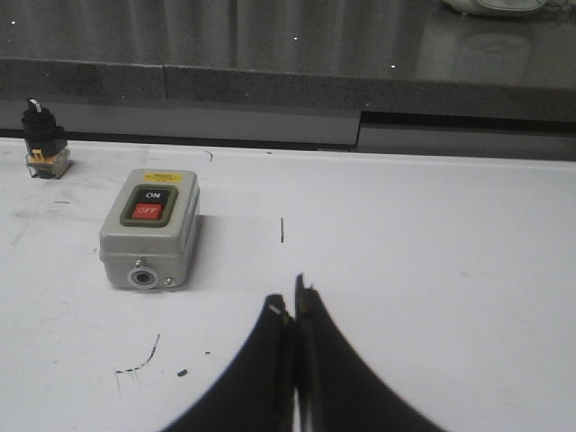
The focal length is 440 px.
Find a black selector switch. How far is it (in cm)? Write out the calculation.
Location: (43, 142)
Opposite edges: (42, 107), (50, 177)
Size in pixels = sqrt((50 - 42)^2 + (177 - 107)^2) = 70 px
Real size ≈ 6.8 cm
Distance = focal length * real size / size in pixels = 440 * 6.8 / 70 = 42.7 cm
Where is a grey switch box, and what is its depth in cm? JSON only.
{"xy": [151, 229], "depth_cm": 30.7}
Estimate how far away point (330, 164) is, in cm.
51.4
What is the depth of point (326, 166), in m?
0.509
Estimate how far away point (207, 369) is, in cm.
27.5
